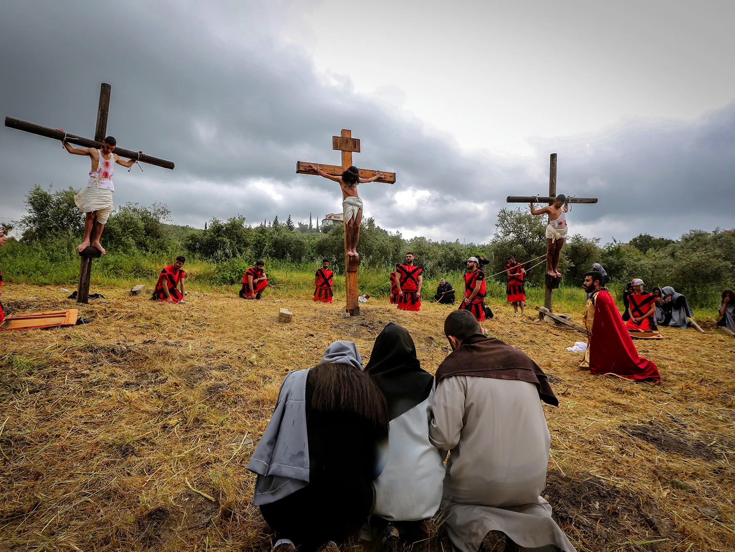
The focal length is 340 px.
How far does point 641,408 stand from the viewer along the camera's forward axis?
4147 mm

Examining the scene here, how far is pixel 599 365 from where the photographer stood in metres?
5.41

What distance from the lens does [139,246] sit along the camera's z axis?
54.0ft

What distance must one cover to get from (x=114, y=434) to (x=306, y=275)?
1333 cm

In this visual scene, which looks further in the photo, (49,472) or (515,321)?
(515,321)

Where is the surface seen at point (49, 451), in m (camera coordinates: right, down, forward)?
(-2.48, 1.37, 2.56)

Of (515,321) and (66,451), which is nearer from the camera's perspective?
(66,451)

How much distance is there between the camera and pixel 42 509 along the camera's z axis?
208 cm

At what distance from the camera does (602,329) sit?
5348 mm

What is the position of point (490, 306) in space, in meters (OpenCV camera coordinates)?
(4.72, 1.17, 13.27)

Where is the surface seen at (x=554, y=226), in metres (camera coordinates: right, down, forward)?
(4.77, -1.27, 8.90)

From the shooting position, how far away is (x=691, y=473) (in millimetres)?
2798

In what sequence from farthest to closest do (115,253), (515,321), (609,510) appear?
(115,253) > (515,321) > (609,510)

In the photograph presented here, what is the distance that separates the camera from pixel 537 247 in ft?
64.5

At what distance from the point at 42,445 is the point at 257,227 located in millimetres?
18935

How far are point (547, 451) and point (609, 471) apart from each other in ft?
4.34

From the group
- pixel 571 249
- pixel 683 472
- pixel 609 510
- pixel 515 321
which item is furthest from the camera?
pixel 571 249

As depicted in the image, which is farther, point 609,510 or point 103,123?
point 103,123

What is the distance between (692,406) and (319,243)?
1901 centimetres

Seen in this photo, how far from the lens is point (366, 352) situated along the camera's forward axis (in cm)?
542

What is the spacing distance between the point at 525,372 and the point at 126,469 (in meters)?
2.89

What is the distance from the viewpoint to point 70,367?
3.62m

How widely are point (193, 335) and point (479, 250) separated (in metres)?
22.1
